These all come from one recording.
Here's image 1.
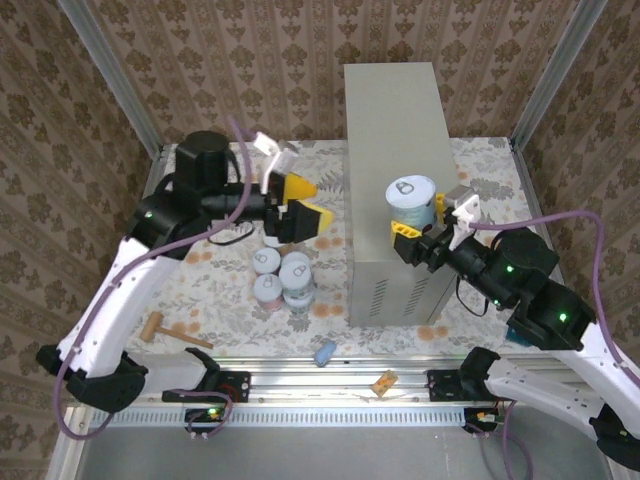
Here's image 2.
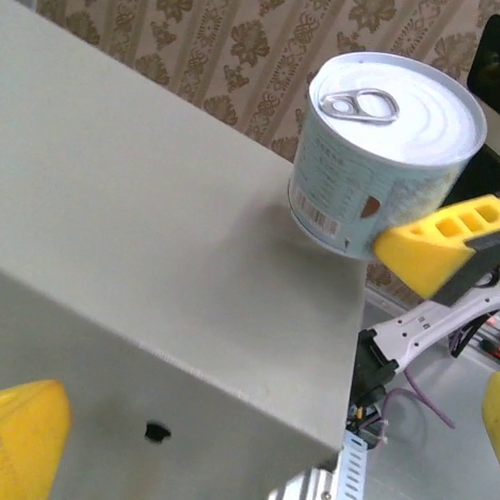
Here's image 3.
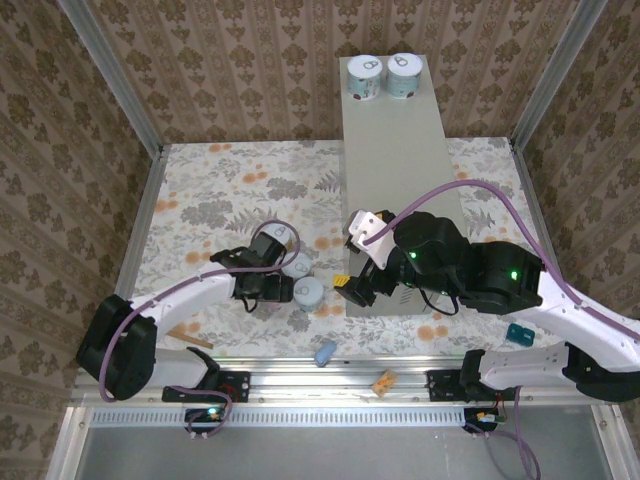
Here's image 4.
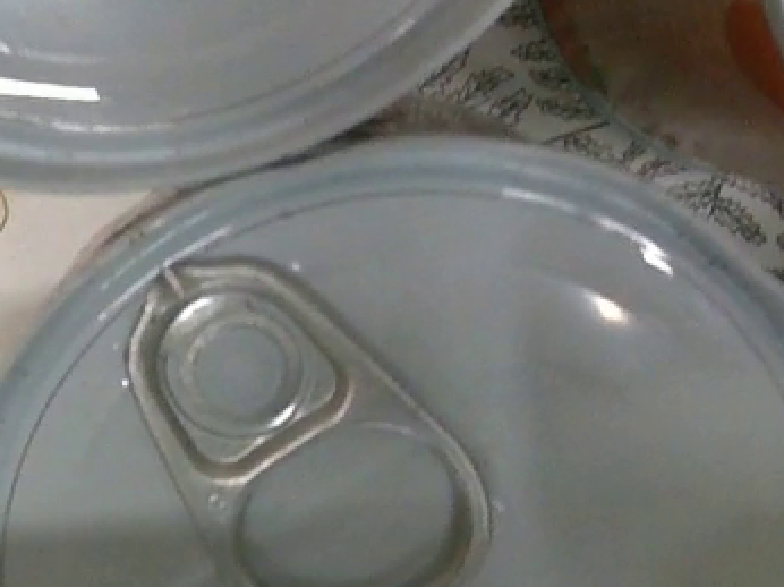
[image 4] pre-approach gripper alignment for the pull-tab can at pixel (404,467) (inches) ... 0.1 to the right and 0.8 up
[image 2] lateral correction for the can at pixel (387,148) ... right
